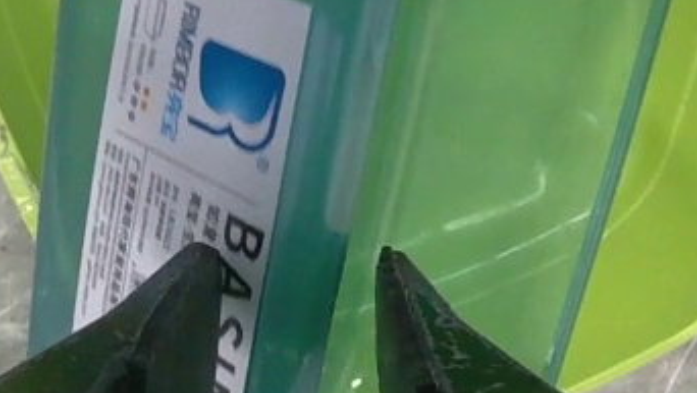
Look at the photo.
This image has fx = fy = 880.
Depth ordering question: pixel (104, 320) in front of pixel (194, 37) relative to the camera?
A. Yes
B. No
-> A
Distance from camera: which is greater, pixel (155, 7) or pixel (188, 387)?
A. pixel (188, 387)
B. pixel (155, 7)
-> B
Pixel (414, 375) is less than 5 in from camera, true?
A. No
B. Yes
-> B
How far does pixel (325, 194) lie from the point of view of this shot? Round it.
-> 5 in.
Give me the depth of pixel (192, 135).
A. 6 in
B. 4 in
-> A
